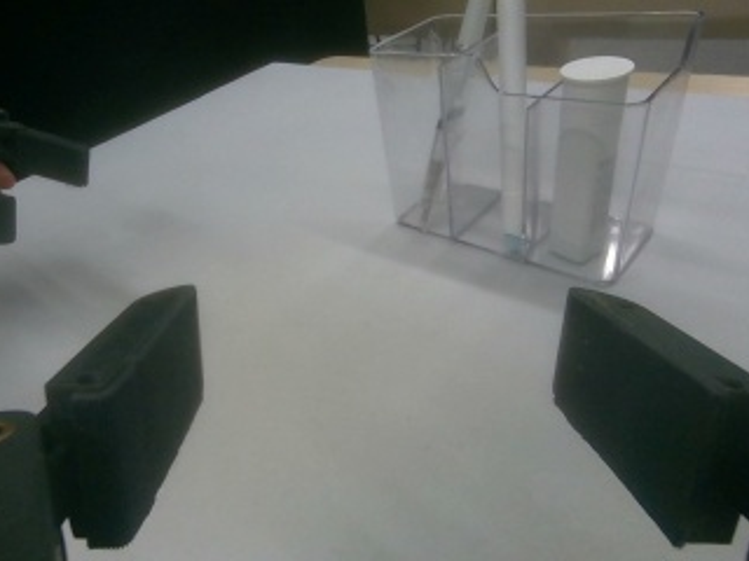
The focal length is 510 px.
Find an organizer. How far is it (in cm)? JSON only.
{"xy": [544, 197], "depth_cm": 22.7}
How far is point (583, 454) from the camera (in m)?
0.173
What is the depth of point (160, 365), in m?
0.076
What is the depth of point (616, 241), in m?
0.217
